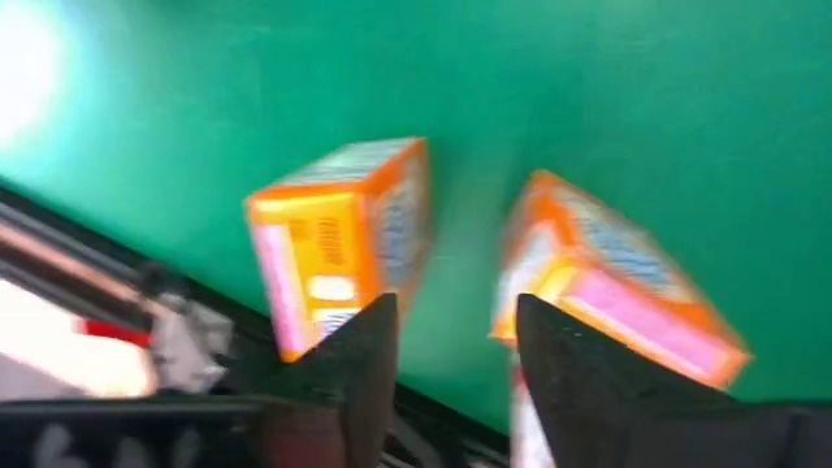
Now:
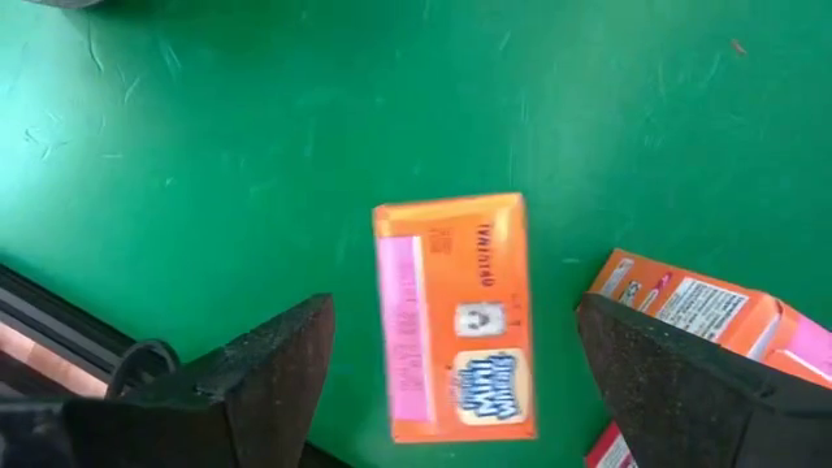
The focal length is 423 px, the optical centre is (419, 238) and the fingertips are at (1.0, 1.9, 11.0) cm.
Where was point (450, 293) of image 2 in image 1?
[309, 268]
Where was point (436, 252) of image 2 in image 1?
[297, 238]
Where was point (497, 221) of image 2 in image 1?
[339, 214]
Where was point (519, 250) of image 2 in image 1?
[358, 238]
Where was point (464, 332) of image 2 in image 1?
[320, 295]
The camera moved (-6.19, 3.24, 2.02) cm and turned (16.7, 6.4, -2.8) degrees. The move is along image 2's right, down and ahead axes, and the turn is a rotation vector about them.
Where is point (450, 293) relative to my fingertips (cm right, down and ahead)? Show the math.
Same point in image 1: (309, 268)
Lens distortion: small
With the camera's turn undone = (309, 268) rotated by (-16.7, -6.4, 2.8) degrees = (243, 395)
Disparity in x = 243 - 450 = -207 px
Pixels from centre = 243 - 419 = -176 px
Depth = (focal length * move right - pixels from centre * move ahead) / disparity = (423 * (-6.19) - (-176) * 2.02) / (-207) = (-2618.37 - (-355.52)) / (-207) = -2262.85 / (-207) = 10.9 cm
Right of the camera = (x - centre x) * depth / focal length = (450 - 419) * 10.9 / 423 = 0.8 cm
Down from the camera = (y - centre y) * depth / focal length = (293 - 238) * 10.9 / 423 = 1.4 cm
From the fingertips = (right, down, depth) - fingertips = (0.8, 1.4, 10.9) - (1.0, 1.9, 11.0) = (-0.2, -0.5, -0.1) cm
Between the fingers? yes
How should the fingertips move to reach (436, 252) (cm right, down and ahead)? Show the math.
Same point in image 1: (297, 238)
Lens distortion: small
With the camera's turn undone = (297, 238) rotated by (-16.7, -6.4, 2.8) degrees = (234, 360)
Disparity in x = 234 - 436 = -202 px
Pixels from centre = 234 - 419 = -185 px
Depth = (focal length * move right - pixels from centre * move ahead) / disparity = (423 * (-6.19) - (-185) * 2.02) / (-202) = (-2618.37 - (-373.7)) / (-202) = -2244.67 / (-202) = 11.1 cm
Right of the camera = (x - centre x) * depth / focal length = (436 - 419) * 11.1 / 423 = 0.4 cm
Down from the camera = (y - centre y) * depth / focal length = (252 - 238) * 11.1 / 423 = 0.4 cm
From the fingertips = (right, down, depth) - fingertips = (0.4, 0.4, 11.1) - (1.0, 1.9, 11.0) = (-0.6, -1.5, 0.1) cm
Between the fingers? maybe
